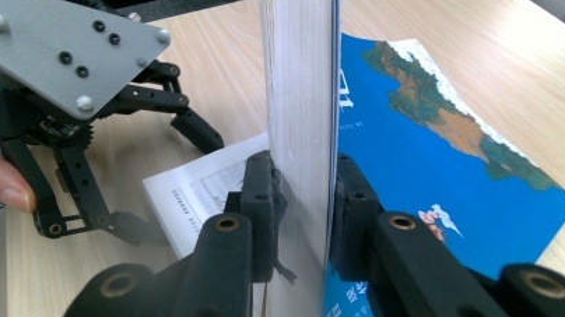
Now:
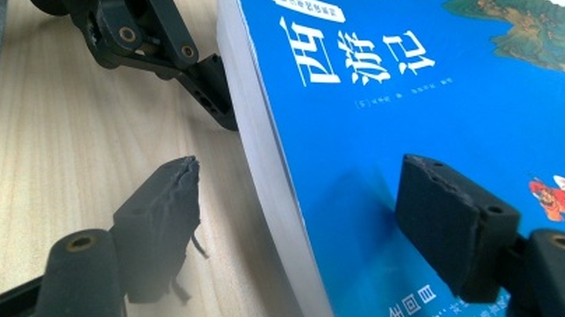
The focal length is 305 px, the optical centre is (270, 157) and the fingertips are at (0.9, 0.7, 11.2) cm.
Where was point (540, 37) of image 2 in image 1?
[416, 97]
